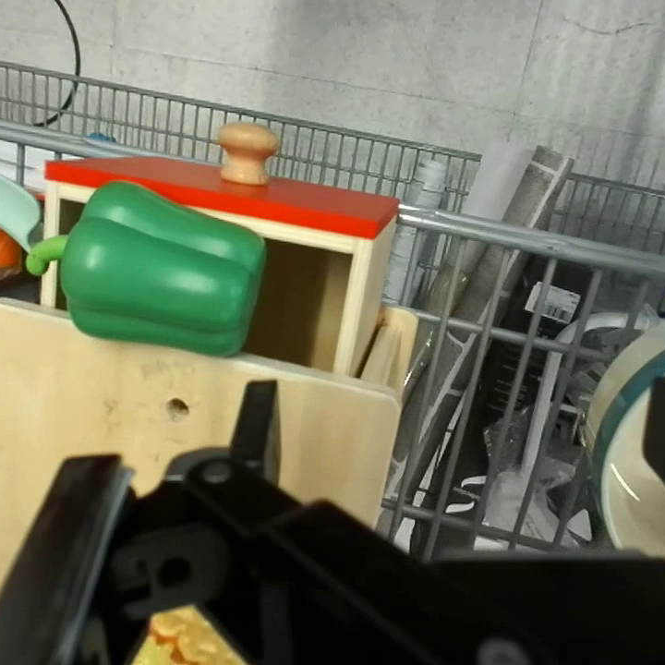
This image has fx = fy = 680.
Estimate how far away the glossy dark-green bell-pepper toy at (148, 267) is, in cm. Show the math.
True span ≈ 4.5 cm
Opposite edges: (119, 340), (174, 204)
Span in the image = √((174 − 119)² + (340 − 204)²) = 147 px
Depth = focal length × true span / span in the image = 680 × 4.5 / 147 = 20.8 cm
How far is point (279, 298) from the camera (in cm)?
24.2
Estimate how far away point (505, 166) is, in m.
0.82
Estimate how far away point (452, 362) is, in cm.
88.4
